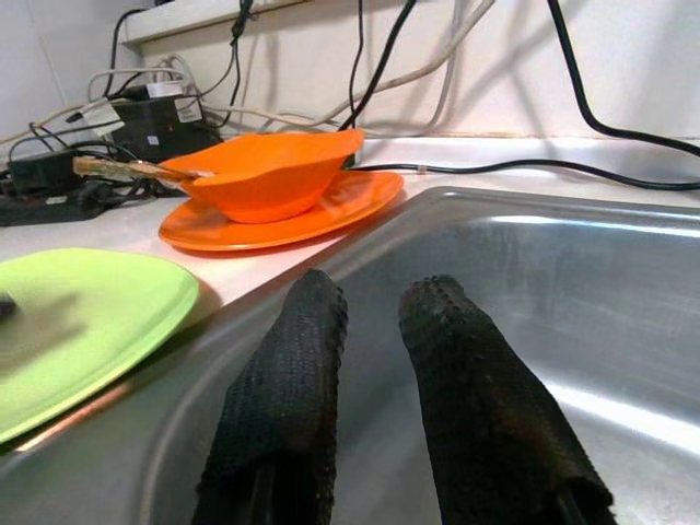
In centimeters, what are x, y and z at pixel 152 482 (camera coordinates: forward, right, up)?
(16.5, -7.6, -8.7)

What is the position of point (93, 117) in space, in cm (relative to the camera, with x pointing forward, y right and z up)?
(64.7, -38.4, 20.8)

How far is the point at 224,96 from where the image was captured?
68.8 cm

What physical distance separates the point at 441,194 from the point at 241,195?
185mm

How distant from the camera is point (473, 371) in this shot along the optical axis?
0.07m

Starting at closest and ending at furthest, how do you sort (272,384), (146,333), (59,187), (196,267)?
(272,384)
(146,333)
(196,267)
(59,187)

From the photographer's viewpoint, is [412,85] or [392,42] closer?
[392,42]

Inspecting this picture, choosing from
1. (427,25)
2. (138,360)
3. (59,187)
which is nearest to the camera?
(138,360)

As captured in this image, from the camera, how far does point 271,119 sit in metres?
0.63

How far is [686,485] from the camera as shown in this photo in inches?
12.20

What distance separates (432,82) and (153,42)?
0.56 meters

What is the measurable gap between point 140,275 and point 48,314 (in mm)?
60

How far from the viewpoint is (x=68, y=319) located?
0.27 metres

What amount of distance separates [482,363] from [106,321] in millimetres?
254

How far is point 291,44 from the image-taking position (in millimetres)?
573

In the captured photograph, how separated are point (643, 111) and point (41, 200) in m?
0.63

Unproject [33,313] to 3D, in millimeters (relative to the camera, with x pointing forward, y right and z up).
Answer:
(286, -209, -37)

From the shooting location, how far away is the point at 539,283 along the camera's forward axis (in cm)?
36.2

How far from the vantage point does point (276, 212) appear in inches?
15.14

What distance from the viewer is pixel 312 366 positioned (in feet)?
0.22

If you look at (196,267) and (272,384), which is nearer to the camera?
(272,384)

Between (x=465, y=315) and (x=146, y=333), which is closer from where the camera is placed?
(x=465, y=315)

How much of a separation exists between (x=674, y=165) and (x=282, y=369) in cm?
41.8
